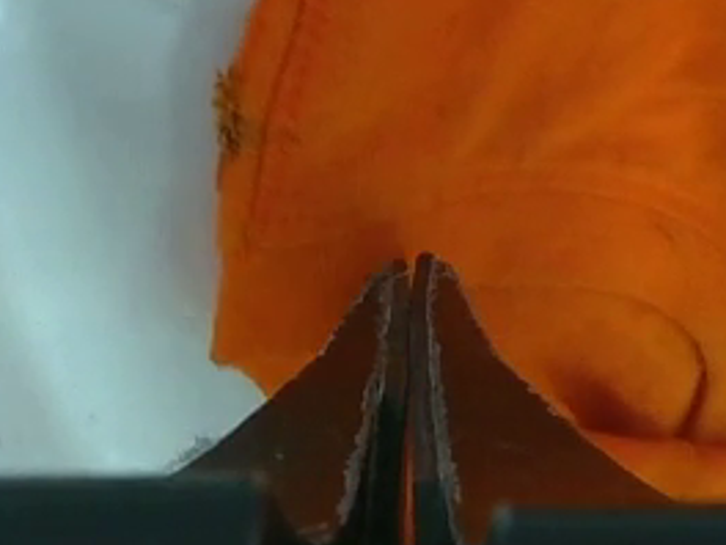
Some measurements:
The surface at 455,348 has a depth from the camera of 4.3 in.
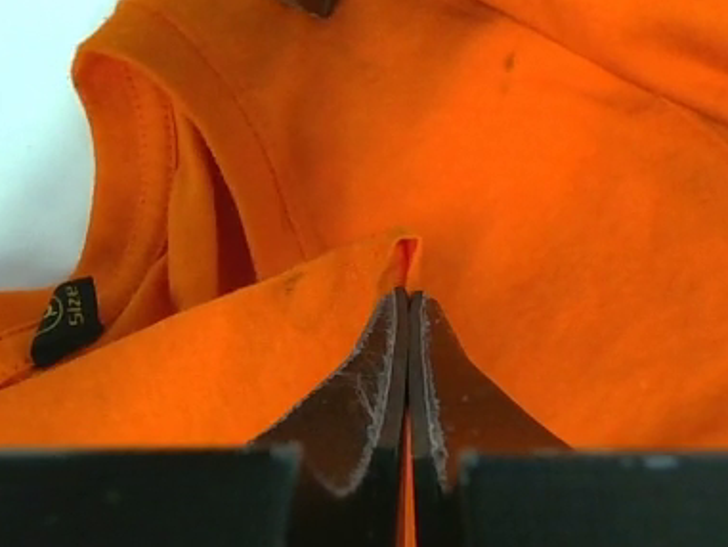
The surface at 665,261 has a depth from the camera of 7.9 in.
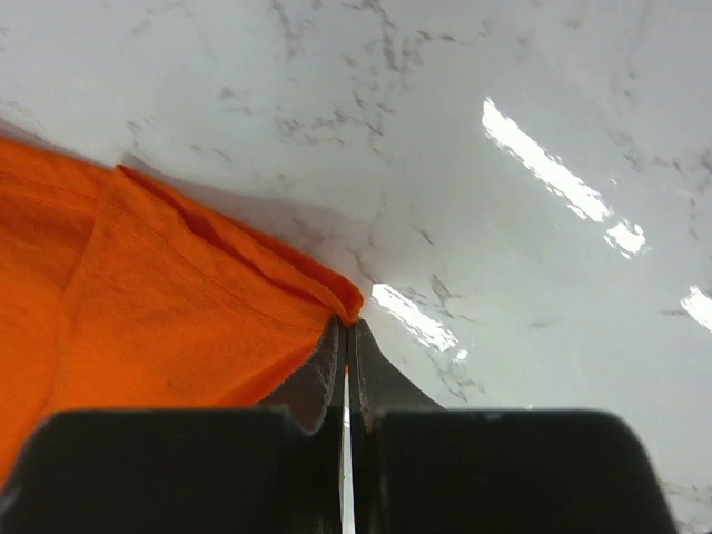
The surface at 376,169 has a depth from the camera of 5.9 in.
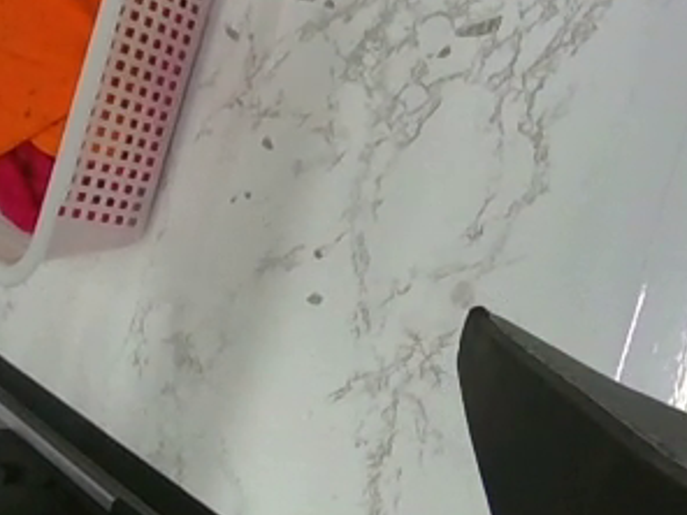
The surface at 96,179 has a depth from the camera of 21.4 in.
